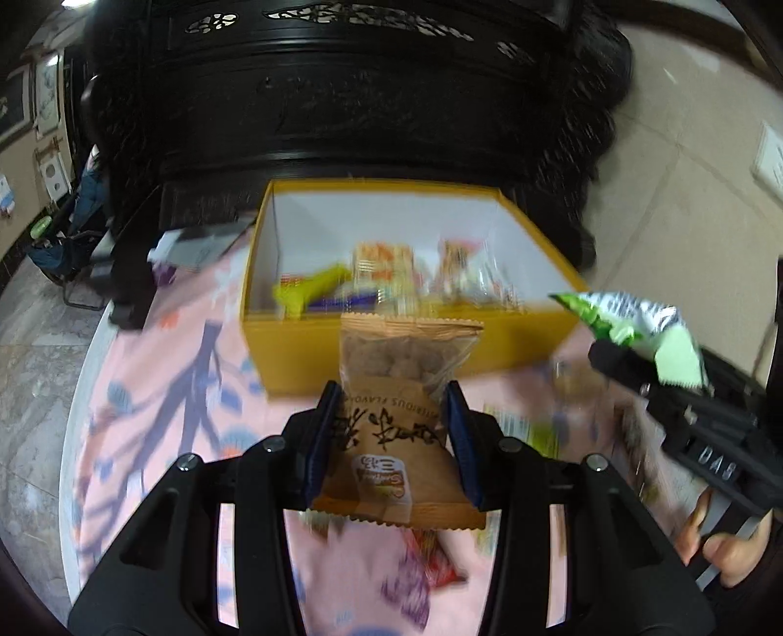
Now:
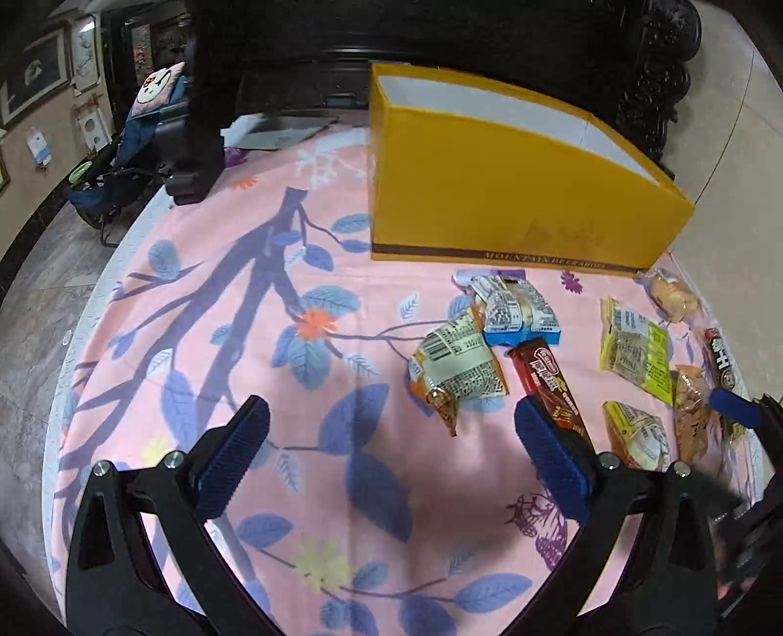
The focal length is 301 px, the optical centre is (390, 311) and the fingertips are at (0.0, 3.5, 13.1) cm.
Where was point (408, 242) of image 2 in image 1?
[293, 390]
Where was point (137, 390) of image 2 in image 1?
[123, 506]
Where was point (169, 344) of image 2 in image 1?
[137, 472]
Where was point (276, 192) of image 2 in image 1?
[195, 330]
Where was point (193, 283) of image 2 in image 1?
[144, 424]
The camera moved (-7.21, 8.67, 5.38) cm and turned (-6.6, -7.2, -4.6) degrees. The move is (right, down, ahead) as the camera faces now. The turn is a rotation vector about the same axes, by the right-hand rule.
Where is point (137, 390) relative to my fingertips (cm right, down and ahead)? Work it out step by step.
Same point in image 1: (123, 506)
Lens distortion: too large to triangulate
Depth ≈ 14.3 cm
Right of the camera ≈ -17.0 cm
Down from the camera ≈ 5.3 cm
Offset = (right, down, depth) - fingertips = (-17.0, 5.3, 14.3) - (0.0, 3.5, 13.1) = (-17.0, 1.8, 1.2) cm
Would closing now pinch that exact spot? no
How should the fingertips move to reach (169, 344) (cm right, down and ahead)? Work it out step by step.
Same point in image 1: (137, 472)
Lens distortion: too large to triangulate
Depth ≈ 16.7 cm
Right of the camera ≈ -15.4 cm
Down from the camera ≈ 2.3 cm
Offset = (right, down, depth) - fingertips = (-15.4, 2.3, 16.7) - (0.0, 3.5, 13.1) = (-15.4, -1.2, 3.6) cm
Would closing now pinch that exact spot? no
